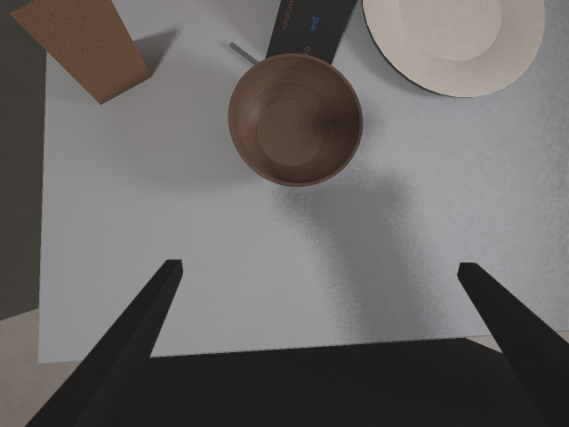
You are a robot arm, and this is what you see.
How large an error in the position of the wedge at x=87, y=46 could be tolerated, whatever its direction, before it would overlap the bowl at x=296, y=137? 9.6 cm
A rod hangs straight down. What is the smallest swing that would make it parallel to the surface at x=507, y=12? 71 deg
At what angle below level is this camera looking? 81 deg
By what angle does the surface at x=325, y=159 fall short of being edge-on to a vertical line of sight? 43 deg
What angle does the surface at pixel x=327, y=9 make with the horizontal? 35 deg
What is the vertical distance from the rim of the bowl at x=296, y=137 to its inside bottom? 4.4 cm
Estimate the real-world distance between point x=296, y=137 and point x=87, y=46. 21.0 cm
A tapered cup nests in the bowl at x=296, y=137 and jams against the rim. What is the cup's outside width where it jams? 12.8 cm
